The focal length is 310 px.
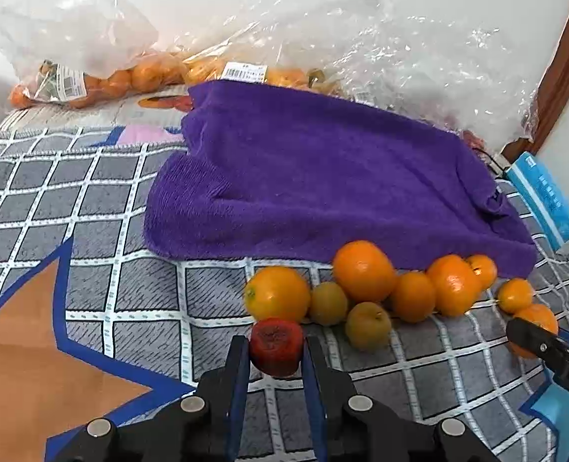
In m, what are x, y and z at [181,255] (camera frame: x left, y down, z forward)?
(0.061, 0.014, 0.175)

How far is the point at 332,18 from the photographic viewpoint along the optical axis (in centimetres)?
34.4

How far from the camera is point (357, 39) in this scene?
0.351 metres

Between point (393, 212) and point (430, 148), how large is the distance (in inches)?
6.96

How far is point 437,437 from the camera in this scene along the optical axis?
2.23 inches

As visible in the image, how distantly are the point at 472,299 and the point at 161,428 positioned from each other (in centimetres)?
20.3

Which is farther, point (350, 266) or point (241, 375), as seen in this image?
point (350, 266)

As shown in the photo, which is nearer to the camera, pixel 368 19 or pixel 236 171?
pixel 236 171

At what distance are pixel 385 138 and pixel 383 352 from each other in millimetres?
275

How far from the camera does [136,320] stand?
14.2 cm

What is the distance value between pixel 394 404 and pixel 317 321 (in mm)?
67

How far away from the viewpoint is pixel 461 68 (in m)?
0.314

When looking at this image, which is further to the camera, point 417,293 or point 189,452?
point 417,293

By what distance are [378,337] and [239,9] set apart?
38.4 cm

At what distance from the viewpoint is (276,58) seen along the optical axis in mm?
359

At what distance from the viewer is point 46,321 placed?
126mm

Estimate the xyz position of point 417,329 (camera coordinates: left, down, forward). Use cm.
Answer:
(-8.9, 6.3, 18.3)

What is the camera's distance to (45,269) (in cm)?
14.6

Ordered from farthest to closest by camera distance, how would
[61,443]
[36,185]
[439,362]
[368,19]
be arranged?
[368,19]
[36,185]
[439,362]
[61,443]

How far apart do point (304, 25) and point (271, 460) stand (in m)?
0.441

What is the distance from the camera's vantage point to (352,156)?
0.309 m

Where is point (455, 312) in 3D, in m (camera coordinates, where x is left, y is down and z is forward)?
(-0.120, 0.054, 0.186)

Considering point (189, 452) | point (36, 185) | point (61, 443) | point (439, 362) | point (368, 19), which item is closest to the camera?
point (189, 452)
